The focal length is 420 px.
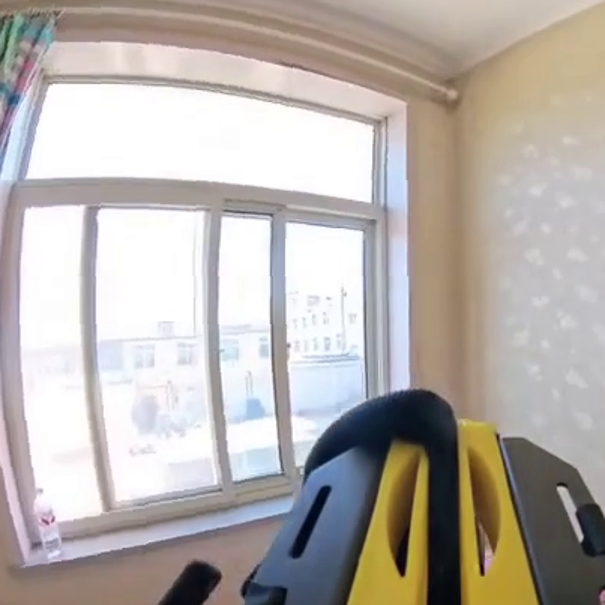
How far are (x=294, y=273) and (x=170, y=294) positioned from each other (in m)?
0.61

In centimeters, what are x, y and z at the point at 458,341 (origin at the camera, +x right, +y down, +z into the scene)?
(81.1, 18.4, 210.4)

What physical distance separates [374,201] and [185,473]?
5.451ft

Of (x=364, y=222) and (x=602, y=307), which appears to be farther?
(x=364, y=222)

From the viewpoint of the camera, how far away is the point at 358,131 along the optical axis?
2381 mm

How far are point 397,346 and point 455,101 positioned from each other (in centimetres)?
146.9

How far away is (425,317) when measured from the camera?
2.07 meters

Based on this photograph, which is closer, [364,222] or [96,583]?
[96,583]

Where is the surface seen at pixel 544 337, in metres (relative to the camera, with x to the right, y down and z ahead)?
(1.016, 0.104, 1.593)

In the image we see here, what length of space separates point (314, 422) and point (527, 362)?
3.535ft

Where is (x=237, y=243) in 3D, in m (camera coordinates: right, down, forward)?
(-0.304, -0.276, 2.036)

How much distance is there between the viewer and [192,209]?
195.3cm

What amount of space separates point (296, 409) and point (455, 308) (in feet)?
3.21

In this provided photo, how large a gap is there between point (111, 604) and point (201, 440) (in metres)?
0.80

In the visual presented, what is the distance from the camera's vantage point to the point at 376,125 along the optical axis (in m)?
2.38

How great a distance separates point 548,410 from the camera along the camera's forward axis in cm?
151.7

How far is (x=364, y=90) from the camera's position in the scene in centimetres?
212.2

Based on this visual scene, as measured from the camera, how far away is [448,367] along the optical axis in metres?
2.08

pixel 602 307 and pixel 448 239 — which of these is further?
pixel 448 239

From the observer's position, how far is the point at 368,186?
2355 millimetres

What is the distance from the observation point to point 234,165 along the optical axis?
6.829 ft
